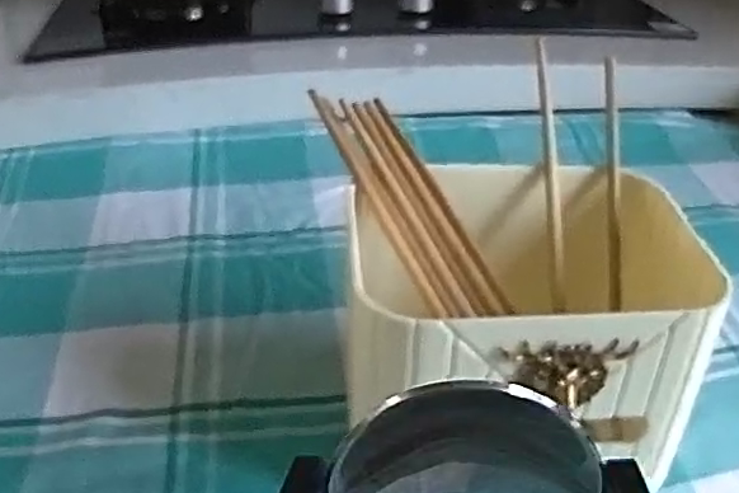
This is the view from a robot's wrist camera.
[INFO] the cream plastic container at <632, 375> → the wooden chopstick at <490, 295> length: 8.9 centimetres
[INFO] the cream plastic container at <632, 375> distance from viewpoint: 32.4 centimetres
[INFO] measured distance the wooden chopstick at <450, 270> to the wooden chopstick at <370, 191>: 5.5 centimetres
